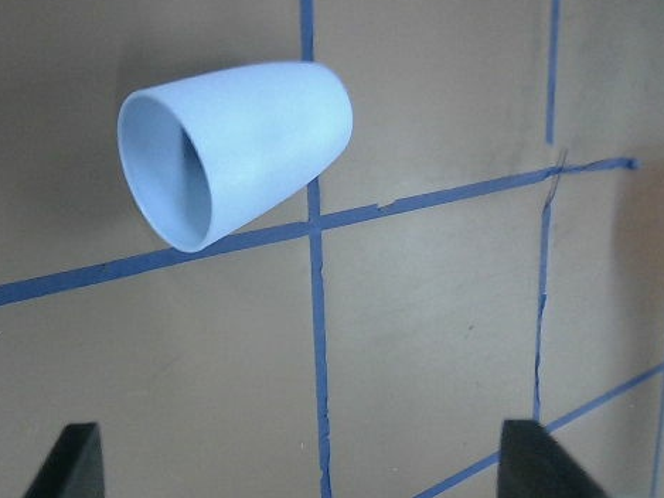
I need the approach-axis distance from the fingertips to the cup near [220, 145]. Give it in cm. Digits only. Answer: 14.6
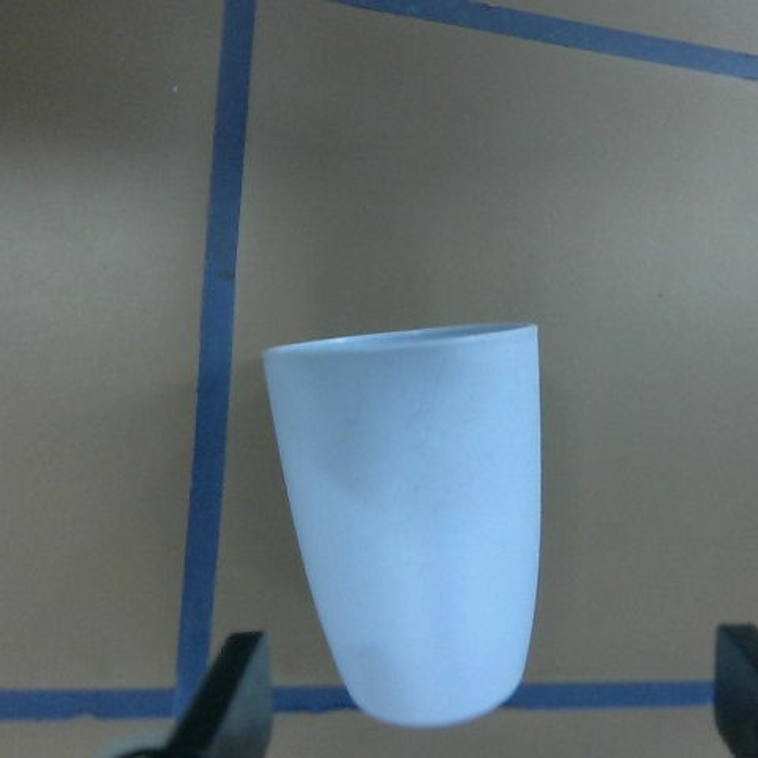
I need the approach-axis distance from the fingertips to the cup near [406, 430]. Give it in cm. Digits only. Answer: 2.7
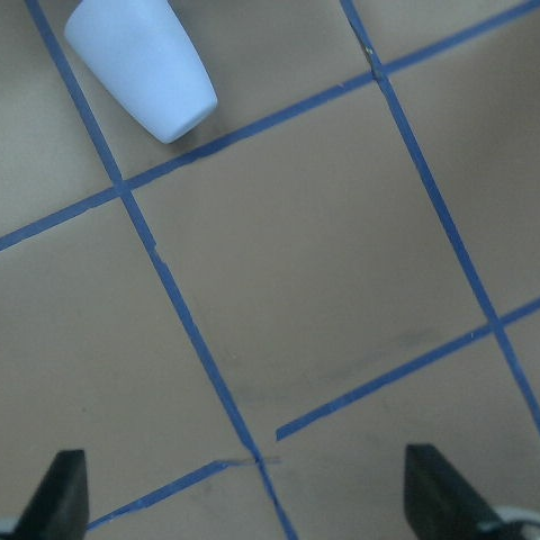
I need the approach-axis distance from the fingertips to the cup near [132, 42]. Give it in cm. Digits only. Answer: 24.7
